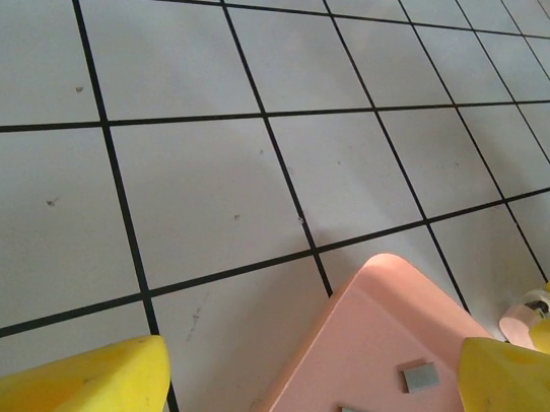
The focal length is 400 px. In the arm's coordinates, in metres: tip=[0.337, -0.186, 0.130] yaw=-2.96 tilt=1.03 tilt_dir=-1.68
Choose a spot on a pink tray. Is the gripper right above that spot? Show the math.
Pink tray: pixel (392, 321)
Where the gripper would land: (202, 392)
Gap right in the image ≈ 0.110 m
Gap up in the image ≈ 0.045 m
Image right, in the arm's axes = (cos(yaw), sin(yaw)) = (cos(-2.96), sin(-2.96)) = (-0.984, -0.181)
Image up, in the arm's axes = (-sin(yaw), cos(yaw)) = (0.181, -0.984)
Move = gap right × image right + gap up × image up = 0.110 × (-0.984, -0.181) + 0.045 × (0.181, -0.984) = (-0.100, -0.064) m
Goal = tip + move = (0.337, -0.186) + (-0.100, -0.064) = (0.237, -0.250) m
Distance to move = √((-0.100)² + (-0.064)²) = 0.119 m
Lined up (within 0.02 m)? 0.119 ≥ 0.02, so no
